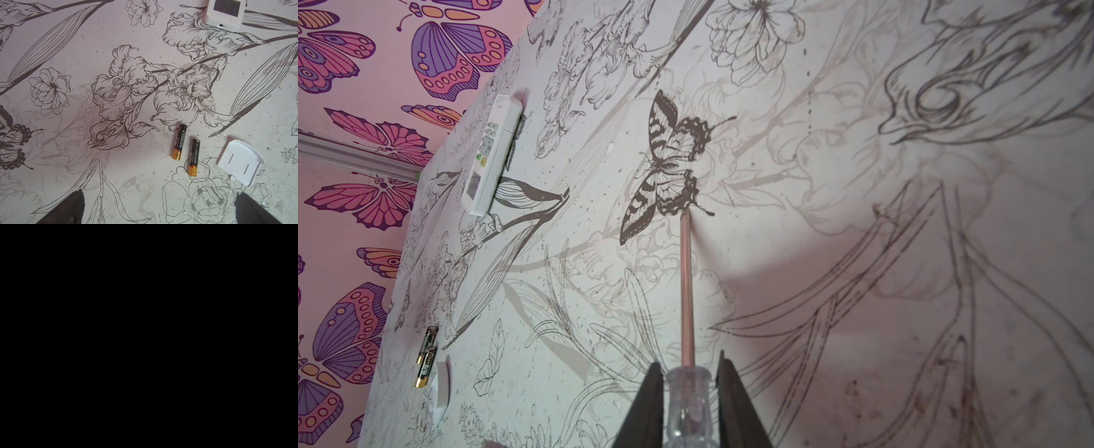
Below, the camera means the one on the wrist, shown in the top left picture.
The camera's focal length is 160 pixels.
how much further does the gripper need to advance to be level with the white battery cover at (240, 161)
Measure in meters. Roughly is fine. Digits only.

0.09

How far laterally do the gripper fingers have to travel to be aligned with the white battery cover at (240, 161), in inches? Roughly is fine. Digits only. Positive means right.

+4

